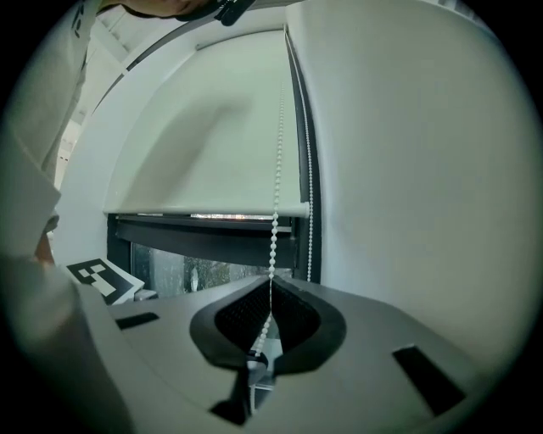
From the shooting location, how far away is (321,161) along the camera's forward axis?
0.673 ft

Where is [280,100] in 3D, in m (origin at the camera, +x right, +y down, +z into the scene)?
(0.020, -0.271, 0.243)

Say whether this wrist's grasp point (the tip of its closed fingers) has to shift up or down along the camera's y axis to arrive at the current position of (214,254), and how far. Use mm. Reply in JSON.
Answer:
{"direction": "down", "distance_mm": 37}

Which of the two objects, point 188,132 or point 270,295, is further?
point 188,132

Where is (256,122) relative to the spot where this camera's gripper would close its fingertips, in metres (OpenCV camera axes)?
(-0.023, -0.240, 0.119)

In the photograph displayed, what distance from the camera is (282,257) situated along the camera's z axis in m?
0.251

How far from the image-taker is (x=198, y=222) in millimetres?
274

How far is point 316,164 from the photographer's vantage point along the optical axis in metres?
0.217

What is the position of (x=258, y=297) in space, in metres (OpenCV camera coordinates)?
(-0.010, 0.061, 0.086)

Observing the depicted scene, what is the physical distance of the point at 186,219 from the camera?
0.279 m

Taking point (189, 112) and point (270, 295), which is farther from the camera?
point (189, 112)

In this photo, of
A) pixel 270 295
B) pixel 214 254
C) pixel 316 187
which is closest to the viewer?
pixel 270 295

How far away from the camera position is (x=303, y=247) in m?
0.199

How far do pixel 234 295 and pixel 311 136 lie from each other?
0.279 metres

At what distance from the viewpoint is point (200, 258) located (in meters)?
0.275

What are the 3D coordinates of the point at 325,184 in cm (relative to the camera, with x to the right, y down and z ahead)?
(8.5, -4.9, 19.1)

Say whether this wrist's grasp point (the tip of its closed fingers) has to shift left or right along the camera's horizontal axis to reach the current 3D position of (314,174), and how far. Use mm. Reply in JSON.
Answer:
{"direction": "right", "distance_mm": 82}

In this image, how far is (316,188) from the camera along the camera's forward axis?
0.210 metres

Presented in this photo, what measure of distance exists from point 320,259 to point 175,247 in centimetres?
34.8

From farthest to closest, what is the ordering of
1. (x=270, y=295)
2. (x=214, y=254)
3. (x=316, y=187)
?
(x=214, y=254) → (x=316, y=187) → (x=270, y=295)

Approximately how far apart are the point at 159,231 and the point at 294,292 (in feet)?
1.347

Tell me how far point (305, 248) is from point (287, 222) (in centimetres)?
6.5

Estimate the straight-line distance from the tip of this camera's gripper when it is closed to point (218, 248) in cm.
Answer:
20.1

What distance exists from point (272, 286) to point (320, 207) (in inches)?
5.95

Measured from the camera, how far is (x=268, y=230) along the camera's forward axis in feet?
0.814

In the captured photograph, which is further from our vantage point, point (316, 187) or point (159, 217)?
point (159, 217)

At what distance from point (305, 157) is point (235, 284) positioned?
0.745ft
